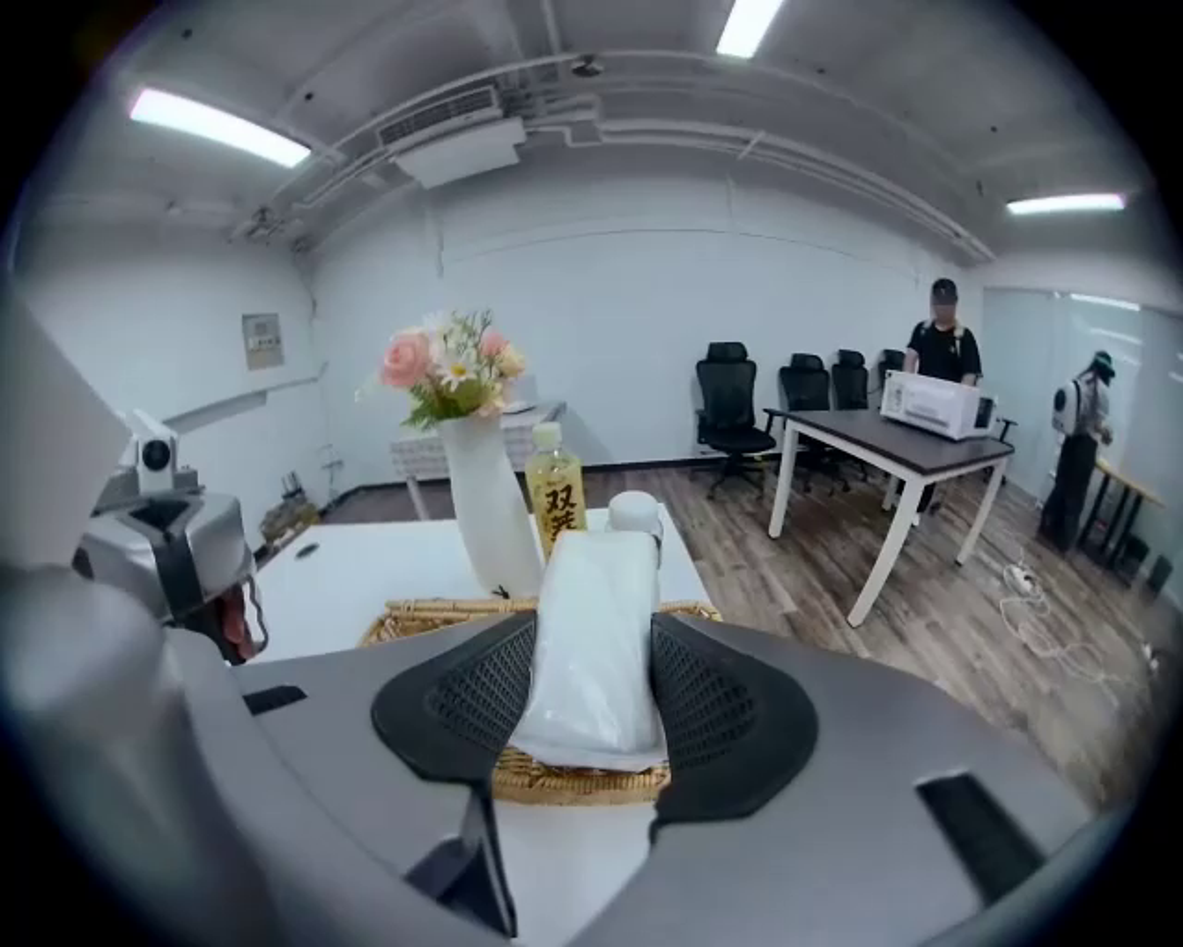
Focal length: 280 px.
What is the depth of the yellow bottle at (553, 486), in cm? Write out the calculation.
Real size ≈ 5.7 cm
Edges: (530, 491), (583, 482)
Size in the image = √((583 - 530)² + (491 - 482)²) = 54 px
Distance from the camera = focal length × real size / size in the image = 280 × 5.7 / 54 = 29.6 cm
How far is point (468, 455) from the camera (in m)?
0.280
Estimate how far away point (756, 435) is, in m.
1.834
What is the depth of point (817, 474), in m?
2.061
